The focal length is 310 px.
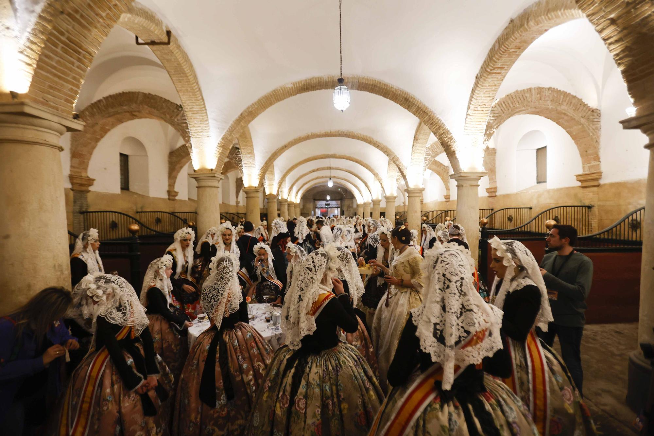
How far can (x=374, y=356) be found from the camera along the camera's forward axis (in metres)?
3.29

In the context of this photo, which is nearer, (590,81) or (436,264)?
(436,264)

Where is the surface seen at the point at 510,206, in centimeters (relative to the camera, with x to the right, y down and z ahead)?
(823, -50, 1379)

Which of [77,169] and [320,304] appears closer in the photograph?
[320,304]

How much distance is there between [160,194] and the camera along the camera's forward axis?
47.2 feet

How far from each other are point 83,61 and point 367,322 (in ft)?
14.9

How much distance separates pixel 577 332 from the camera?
9.73ft

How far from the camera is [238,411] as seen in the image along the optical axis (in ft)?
8.34

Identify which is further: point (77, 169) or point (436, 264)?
point (77, 169)

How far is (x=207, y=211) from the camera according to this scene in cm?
837

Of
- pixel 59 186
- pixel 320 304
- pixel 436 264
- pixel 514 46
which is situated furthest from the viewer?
pixel 514 46

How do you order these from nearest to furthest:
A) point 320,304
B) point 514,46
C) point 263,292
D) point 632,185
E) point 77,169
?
1. point 320,304
2. point 263,292
3. point 514,46
4. point 632,185
5. point 77,169

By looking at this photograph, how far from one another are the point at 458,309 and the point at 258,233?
8.35m

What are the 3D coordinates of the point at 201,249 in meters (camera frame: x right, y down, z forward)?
(-2.17, 0.54, 5.30)

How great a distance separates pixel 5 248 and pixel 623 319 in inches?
323

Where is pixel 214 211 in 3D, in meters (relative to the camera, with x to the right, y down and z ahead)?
(-3.11, -0.19, 8.45)

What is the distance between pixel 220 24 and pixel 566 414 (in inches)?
320

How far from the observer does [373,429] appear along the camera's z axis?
5.81 ft

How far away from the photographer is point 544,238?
6.57m

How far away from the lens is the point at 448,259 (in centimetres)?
164

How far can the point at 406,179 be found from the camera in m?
13.1

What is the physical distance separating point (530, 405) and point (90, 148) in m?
13.2

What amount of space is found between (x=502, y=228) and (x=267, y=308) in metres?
13.4
